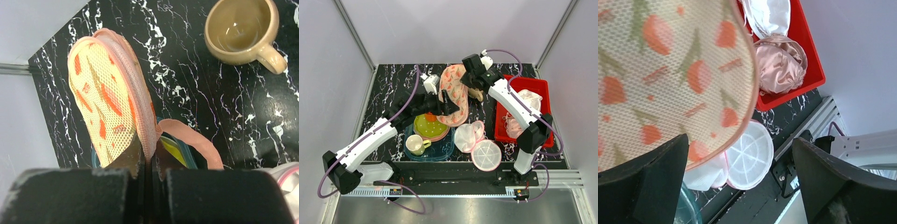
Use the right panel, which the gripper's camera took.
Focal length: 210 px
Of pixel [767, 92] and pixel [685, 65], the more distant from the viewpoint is pixel [767, 92].
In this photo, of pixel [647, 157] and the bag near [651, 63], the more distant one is the bag near [651, 63].
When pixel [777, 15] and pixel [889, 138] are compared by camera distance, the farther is pixel [777, 15].
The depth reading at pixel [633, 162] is 9.2 centimetres.
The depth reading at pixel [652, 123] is 19.2 centimetres.
